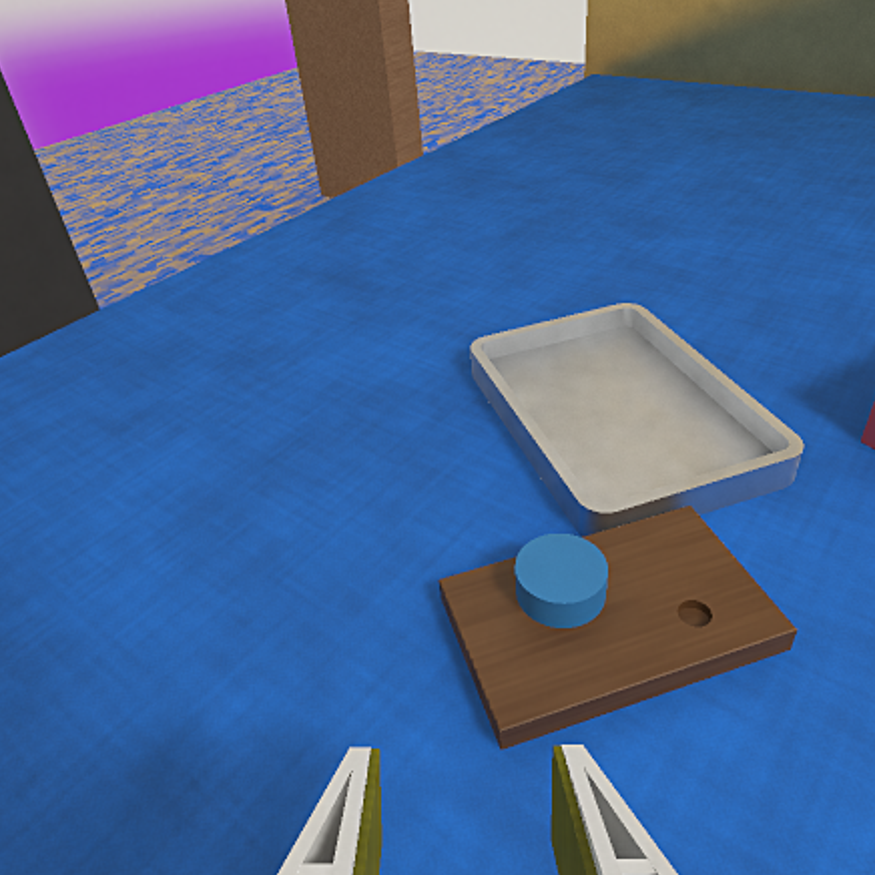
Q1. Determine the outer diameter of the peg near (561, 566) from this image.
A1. 1.3 inches

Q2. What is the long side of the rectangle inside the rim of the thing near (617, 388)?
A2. 5.5 inches

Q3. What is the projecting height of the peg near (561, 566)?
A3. 0.5 inches

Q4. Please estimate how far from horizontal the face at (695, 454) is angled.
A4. 0 degrees

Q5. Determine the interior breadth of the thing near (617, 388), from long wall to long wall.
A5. 3.7 inches

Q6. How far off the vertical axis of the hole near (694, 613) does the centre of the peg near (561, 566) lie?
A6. 1.9 inches

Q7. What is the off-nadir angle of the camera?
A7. 52 degrees

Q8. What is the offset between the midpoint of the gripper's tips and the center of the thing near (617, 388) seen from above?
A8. 9.8 inches

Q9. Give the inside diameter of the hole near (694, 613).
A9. 0.5 inches

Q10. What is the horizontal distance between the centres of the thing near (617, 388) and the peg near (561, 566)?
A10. 5.0 inches

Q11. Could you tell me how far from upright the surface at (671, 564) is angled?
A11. 90 degrees

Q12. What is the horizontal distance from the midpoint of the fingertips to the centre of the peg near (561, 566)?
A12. 4.8 inches

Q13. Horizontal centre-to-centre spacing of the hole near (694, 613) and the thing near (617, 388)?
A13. 5.2 inches

